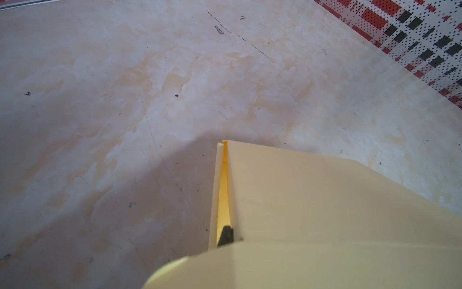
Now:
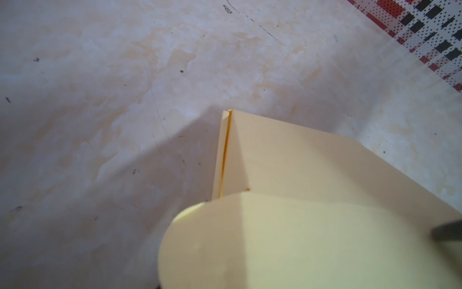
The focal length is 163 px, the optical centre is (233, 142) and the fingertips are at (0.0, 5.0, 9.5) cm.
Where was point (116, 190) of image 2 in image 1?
[112, 227]
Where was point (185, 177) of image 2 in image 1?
[184, 207]
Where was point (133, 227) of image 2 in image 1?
[131, 266]
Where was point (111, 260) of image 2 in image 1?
out of view
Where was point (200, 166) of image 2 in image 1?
[198, 193]
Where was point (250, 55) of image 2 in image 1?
[244, 74]
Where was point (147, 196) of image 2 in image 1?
[145, 231]
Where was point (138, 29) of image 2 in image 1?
[132, 55]
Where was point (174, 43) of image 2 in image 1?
[167, 68]
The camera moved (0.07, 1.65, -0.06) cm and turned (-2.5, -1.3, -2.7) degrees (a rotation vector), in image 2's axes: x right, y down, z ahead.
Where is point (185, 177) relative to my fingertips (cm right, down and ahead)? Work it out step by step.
In image 1: (184, 207)
Lens distortion: small, but non-square pixels can throw off triangulation
Depth by eye ≈ 15.9 cm
Right of the camera ≈ -4.7 cm
Down from the camera ≈ 3.2 cm
Offset = (right, down, depth) - fingertips = (-4.7, 3.2, 15.9) - (0.0, 5.0, 9.5) = (-4.7, -1.8, 6.4) cm
Between the fingers? no
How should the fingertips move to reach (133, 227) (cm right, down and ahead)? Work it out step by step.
In image 1: (131, 266)
Lens distortion: small
With the camera's turn undone = (131, 266) rotated by (2.5, 1.3, 2.7) degrees = (134, 249)
Shift in y = 249 - 227 = 22 px
Pixels from centre = 249 - 142 = 107 px
Depth = (focal length * move down - pixels from centre * move ahead) / shift = (163 * 1.65 - 107 * (-0.06)) / 22 = (268.95 - (-6.42)) / 22 = 275.37 / 22 = 12.5 cm
Right of the camera ≈ -7.7 cm
Down from the camera ≈ 6.1 cm
Offset = (right, down, depth) - fingertips = (-7.7, 6.1, 12.5) - (0.0, 5.0, 9.5) = (-7.7, 1.1, 3.0) cm
Between the fingers? no
